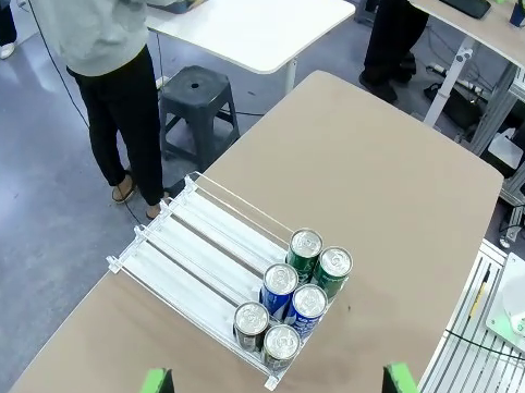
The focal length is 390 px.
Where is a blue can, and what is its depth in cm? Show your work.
Location: (281, 278)
Edges: (263, 284), (291, 295)
Span in the image = sqrt((291 - 263)^2 + (295 - 284)^2) = 30 px
True span ≈ 4.5 cm
Distance from the camera = focal length * true span / span in the image = 390 * 4.5 / 30 = 58.5 cm
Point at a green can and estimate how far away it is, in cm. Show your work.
Location: (305, 243)
Edges: (289, 250), (316, 260)
Span in the image = sqrt((316 - 289)^2 + (260 - 250)^2) = 29 px
True span ≈ 4.5 cm
Distance from the camera = focal length * true span / span in the image = 390 * 4.5 / 29 = 60.5 cm
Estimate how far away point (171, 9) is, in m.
1.129
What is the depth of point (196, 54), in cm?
238.4
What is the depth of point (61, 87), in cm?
217.1
